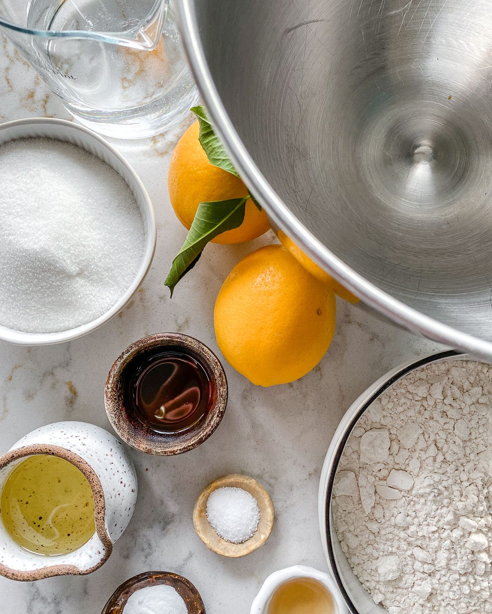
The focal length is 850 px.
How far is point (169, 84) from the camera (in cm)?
51.2
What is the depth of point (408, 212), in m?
0.495
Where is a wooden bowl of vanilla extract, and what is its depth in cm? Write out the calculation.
Location: (166, 394)
Edge pixels: (119, 436), (211, 351)
Size in the image = sqrt((211 - 119)^2 + (436 - 351)^2) = 125 px
Actual size ≈ 7.7 cm
Depth = focal length * actual size / size in the image = 850 * 7.7 / 125 = 52.4 cm
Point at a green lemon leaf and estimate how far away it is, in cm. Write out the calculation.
Location: (205, 234)
Edge pixels: (164, 283), (247, 196)
Size in the image = sqrt((247 - 164)^2 + (283 - 196)^2) = 120 px
Actual size ≈ 6.5 cm
Depth = focal length * actual size / size in the image = 850 * 6.5 / 120 = 46.0 cm
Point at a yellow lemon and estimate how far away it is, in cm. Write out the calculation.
Location: (274, 317)
Edge pixels: (266, 246), (280, 382)
Size in the image = sqrt((280 - 266)^2 + (382 - 246)^2) = 137 px
Actual size ≈ 7.7 cm
Depth = focal length * actual size / size in the image = 850 * 7.7 / 137 = 47.8 cm
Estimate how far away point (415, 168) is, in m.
0.502
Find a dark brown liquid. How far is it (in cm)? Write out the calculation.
Location: (169, 391)
Edge pixels: (149, 354), (190, 427)
Size in the image = sqrt((190 - 149)^2 + (427 - 354)^2) = 84 px
Actual size ≈ 5.3 cm
Depth = focal length * actual size / size in the image = 850 * 5.3 / 84 = 53.6 cm
